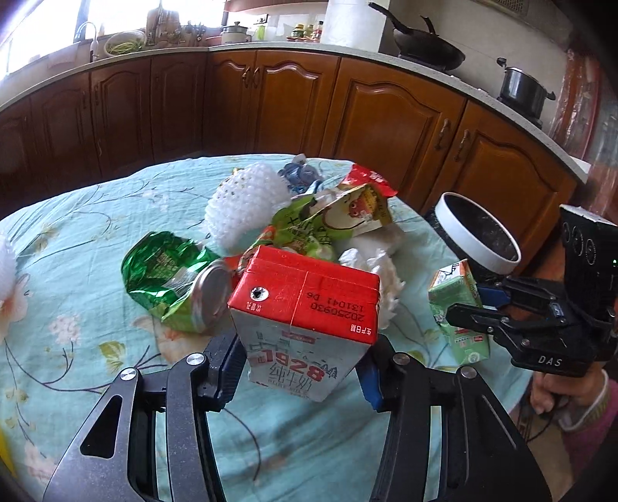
> Depth check: which is nearer the camera, the point at <299, 138> or the point at <232, 207>? Reply in plain English.
The closer one is the point at <232, 207>.
> Depth check: which is nearer the camera, the point at <270, 140> or the point at <455, 108>? Reply in plain English.
The closer one is the point at <455, 108>.
> Depth check: which is nearer the camera, the point at <344, 214> or the point at <301, 404>? Reply in plain English.
The closer one is the point at <301, 404>.
> please estimate depth for the point at <382, 358>
Round it. Reply in plain English.
The camera is 0.08m from the point at <382, 358>.
